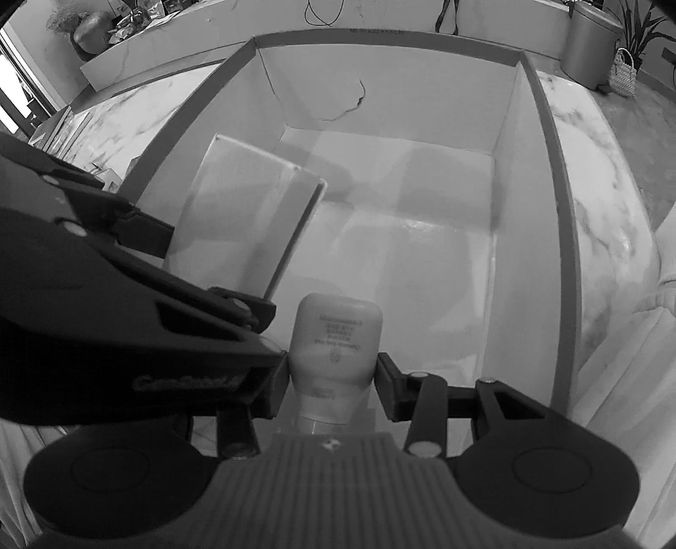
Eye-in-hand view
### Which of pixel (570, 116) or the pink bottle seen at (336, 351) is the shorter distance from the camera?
the pink bottle seen at (336, 351)

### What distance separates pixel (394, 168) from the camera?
0.258 meters

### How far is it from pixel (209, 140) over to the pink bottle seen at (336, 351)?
0.172 meters

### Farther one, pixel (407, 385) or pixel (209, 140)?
pixel (209, 140)

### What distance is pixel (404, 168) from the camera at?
0.256 meters

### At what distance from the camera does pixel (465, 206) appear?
0.235 meters

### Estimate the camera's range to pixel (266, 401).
0.095 meters

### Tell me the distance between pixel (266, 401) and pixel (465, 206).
0.214 meters

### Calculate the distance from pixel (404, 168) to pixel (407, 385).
0.207 meters

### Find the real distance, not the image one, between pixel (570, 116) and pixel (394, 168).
0.262 meters

